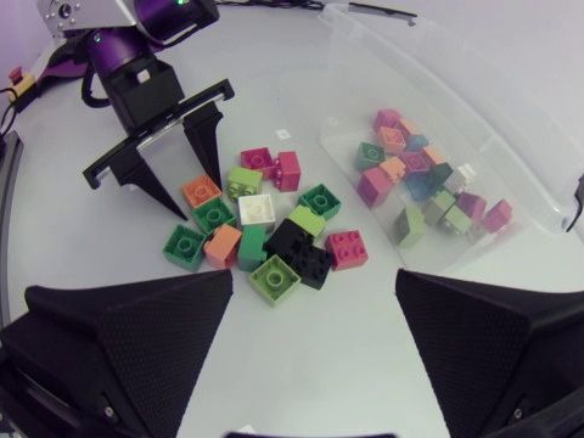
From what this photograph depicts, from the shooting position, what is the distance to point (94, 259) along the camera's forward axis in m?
0.232

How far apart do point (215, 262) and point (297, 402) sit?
0.138m

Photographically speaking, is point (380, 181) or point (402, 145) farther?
point (380, 181)

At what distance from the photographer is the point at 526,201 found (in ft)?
0.374

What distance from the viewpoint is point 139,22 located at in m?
0.154

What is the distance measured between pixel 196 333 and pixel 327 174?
27.6 centimetres

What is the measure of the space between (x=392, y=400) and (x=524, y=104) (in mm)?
340

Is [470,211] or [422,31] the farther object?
[422,31]

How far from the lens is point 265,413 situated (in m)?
0.185

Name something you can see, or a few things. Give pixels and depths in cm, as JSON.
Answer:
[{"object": "container", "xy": [475, 135], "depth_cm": 13.4}]

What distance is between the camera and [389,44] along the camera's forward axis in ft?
0.552

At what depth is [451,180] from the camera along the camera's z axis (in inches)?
6.98

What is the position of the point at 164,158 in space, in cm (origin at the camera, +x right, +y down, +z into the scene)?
(-15.8, -7.2, 31.1)

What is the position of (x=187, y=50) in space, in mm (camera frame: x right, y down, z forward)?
(-228, -348, 475)

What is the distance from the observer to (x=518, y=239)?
314 mm

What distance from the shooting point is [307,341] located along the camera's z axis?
0.732 feet

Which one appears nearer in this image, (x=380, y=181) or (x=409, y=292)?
(x=409, y=292)

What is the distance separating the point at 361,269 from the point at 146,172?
0.727ft
